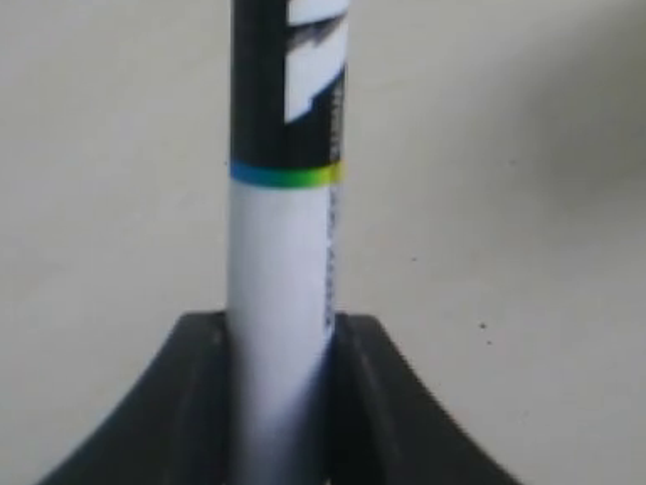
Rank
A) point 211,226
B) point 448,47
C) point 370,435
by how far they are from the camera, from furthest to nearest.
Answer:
point 211,226 → point 448,47 → point 370,435

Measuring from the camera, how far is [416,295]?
0.317 meters

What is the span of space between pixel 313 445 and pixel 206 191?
271 millimetres

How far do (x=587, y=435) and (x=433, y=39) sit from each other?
0.488 ft

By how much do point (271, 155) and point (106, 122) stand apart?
328mm

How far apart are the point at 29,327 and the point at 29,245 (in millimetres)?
43

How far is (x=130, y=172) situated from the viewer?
396 millimetres

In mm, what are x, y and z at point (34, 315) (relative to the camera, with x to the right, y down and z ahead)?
(-150, 38, 431)

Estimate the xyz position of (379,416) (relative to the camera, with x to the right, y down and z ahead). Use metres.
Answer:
(0.006, 0.018, 0.090)

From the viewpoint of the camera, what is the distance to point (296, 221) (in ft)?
0.328

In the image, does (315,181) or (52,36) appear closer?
(315,181)

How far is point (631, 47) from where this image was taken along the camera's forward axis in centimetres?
27.7

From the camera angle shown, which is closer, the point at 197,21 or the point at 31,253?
the point at 197,21

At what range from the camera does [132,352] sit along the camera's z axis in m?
0.395

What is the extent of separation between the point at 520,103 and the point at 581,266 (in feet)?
0.197

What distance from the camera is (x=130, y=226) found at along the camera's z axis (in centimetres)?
39.6

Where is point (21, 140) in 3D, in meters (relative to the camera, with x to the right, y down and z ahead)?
(-0.164, -0.055, 0.440)

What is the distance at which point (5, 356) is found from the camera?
1.454 feet

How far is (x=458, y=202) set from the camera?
308 mm

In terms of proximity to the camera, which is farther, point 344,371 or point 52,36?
point 52,36

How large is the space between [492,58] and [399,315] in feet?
0.335

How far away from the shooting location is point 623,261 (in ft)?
0.916

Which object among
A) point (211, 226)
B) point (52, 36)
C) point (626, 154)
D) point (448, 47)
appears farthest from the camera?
point (52, 36)
